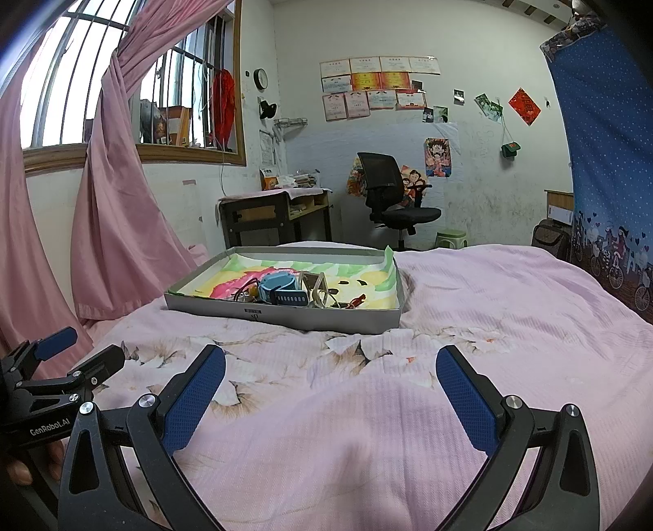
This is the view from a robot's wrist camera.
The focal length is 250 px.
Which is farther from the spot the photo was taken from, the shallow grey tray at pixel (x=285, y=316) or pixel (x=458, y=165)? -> The more distant is pixel (x=458, y=165).
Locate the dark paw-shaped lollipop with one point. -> This image doesn't seem to have a dark paw-shaped lollipop in it.
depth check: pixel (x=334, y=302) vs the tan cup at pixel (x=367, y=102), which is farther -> This photo doesn't show any tan cup.
